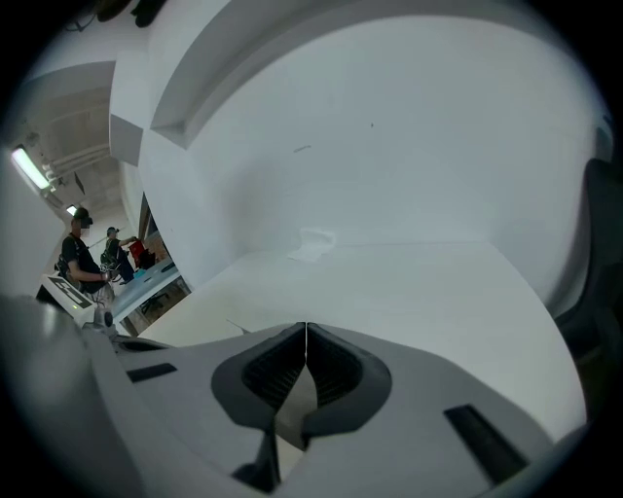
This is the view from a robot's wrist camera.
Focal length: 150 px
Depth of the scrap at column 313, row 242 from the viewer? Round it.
0.44 metres
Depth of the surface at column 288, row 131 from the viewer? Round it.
0.31 metres
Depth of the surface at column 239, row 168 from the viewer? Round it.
0.43 metres
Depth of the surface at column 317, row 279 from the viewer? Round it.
0.31 metres
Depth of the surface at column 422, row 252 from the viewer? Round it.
0.28 metres
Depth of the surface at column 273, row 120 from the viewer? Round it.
0.31 metres
